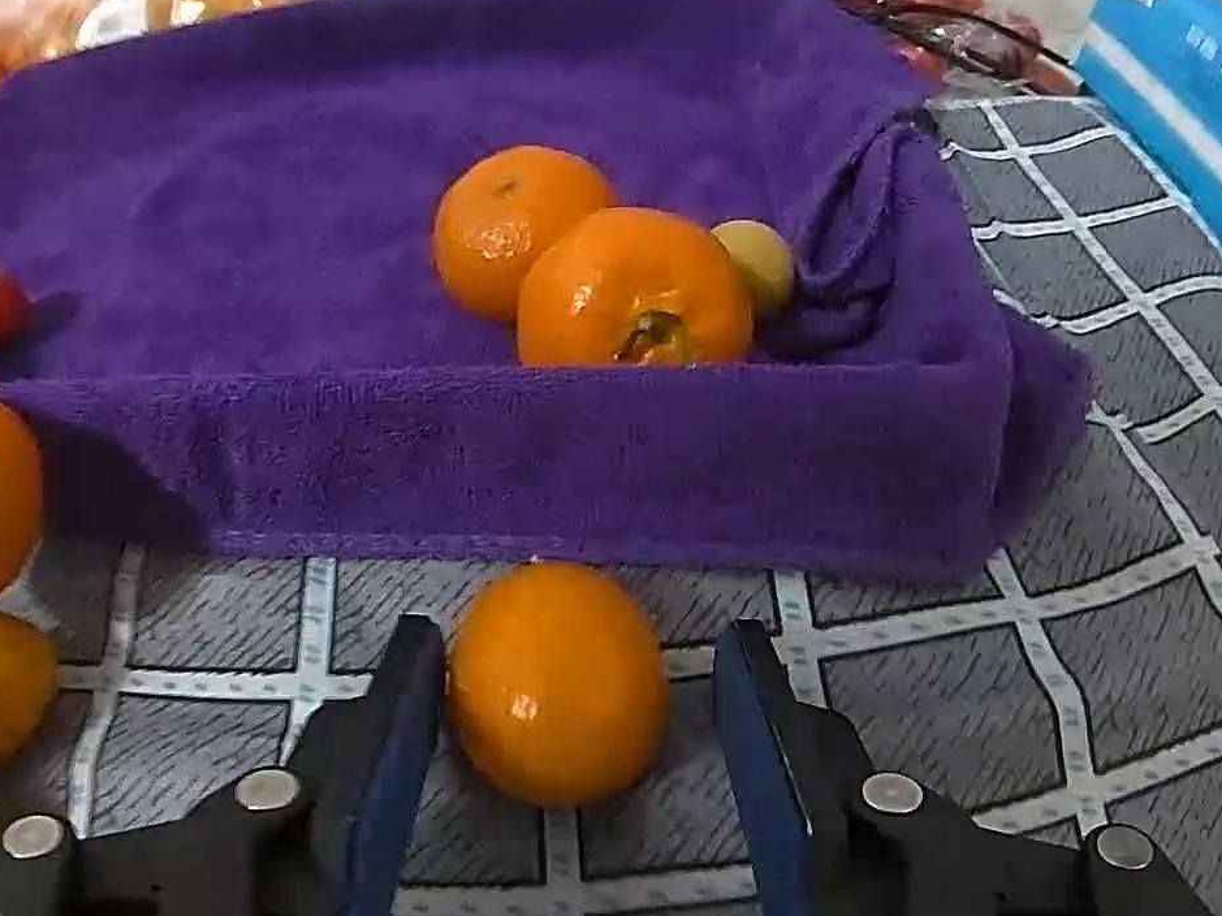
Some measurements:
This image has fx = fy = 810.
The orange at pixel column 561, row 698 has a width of 31 millimetres.
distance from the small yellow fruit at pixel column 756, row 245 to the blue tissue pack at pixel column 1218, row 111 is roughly 176 millimetres
